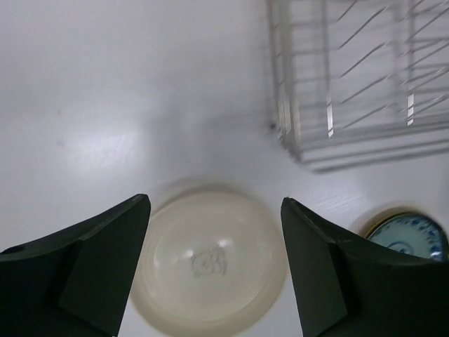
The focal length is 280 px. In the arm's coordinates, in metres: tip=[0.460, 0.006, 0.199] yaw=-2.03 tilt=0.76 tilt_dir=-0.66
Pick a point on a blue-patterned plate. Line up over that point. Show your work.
Blue-patterned plate: pixel (409, 233)
Where the gripper would land: (192, 164)
Offset right in the picture: about 0.309 m
Offset up in the picture: about -0.104 m
Picture right, in the arm's axes = (cos(yaw), sin(yaw)) = (cos(-2.03), sin(-2.03)) = (-0.443, -0.896)
Picture up, in the arm's axes = (-sin(yaw), cos(yaw)) = (0.896, -0.443)
Move = offset right * picture right + offset up * picture up = 0.309 * (-0.443, -0.896) + (-0.104) * (0.896, -0.443) = (-0.230, -0.231) m
Target = tip + move = (0.460, 0.006) + (-0.230, -0.231) = (0.230, -0.225) m
Length of the move = sqrt((-0.230)^2 + (-0.231)^2) = 0.326 m
Lined up before the move (within 0.02 m)? 0.326 >= 0.02, so no
